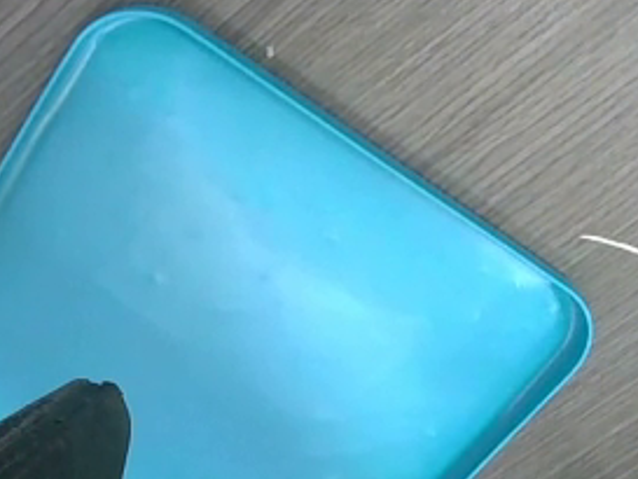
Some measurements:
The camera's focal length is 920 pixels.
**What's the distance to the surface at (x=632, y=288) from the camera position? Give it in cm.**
about 29.8 centimetres

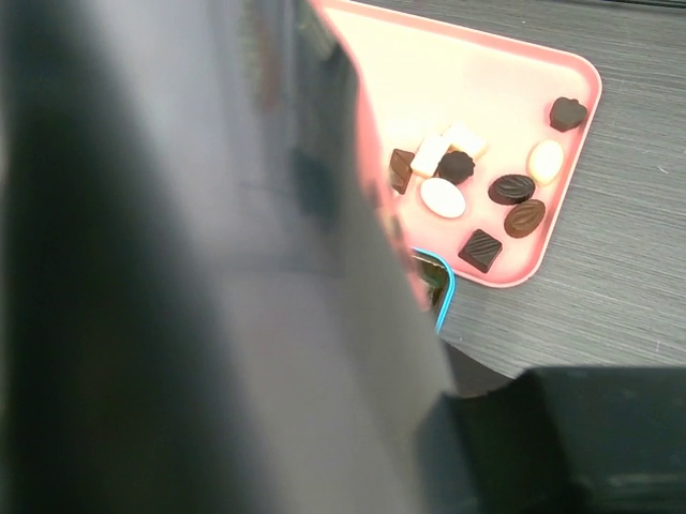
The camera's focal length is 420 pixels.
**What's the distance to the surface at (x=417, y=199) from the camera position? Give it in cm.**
about 36.0 centimetres

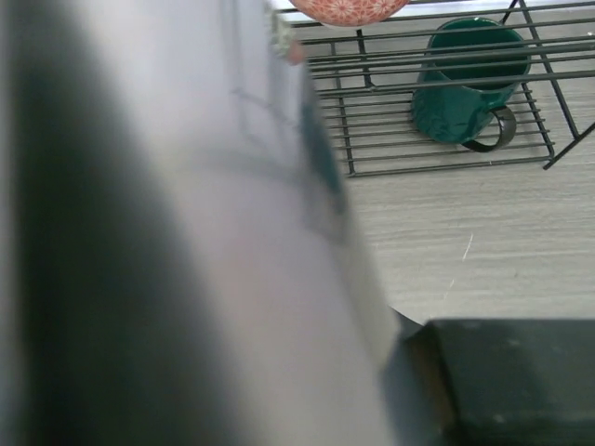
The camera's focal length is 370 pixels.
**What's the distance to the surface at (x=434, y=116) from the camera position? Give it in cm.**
about 35.7 centimetres

